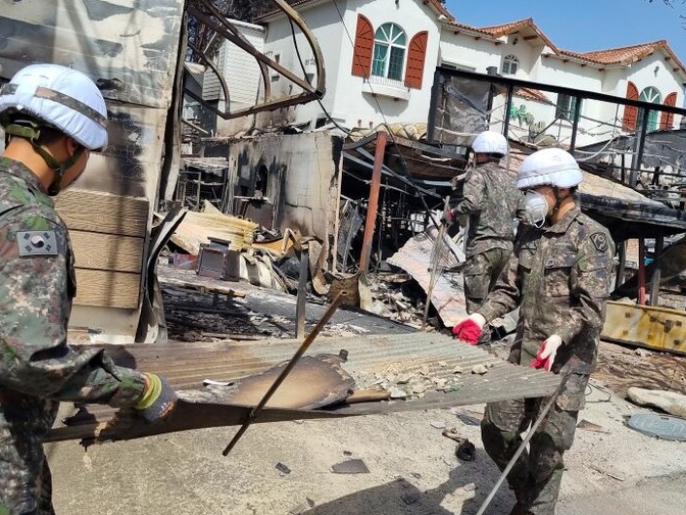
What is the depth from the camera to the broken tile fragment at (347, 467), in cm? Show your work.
Opposite edges: (330, 469), (369, 469)
Actual size across the view ≈ 25.1 cm
Apparent size = 369 - 330 = 39 px
Focal length ≈ 750 px
Depth = focal length * actual size / apparent size = 750 * 25.1 / 39 = 482.7 cm
